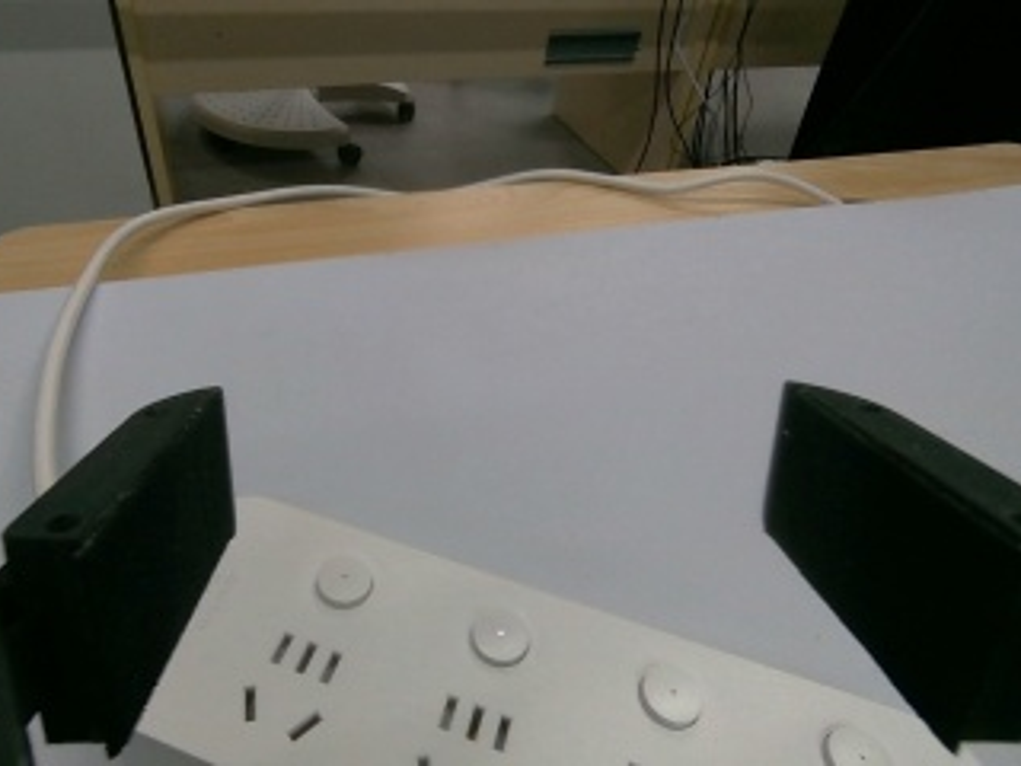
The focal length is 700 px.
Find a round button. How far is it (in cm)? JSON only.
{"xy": [502, 636], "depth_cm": 16.9}
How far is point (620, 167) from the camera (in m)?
1.74
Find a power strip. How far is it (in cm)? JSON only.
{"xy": [371, 655], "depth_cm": 16.5}
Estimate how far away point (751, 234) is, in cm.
39.2
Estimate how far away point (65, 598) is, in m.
0.06
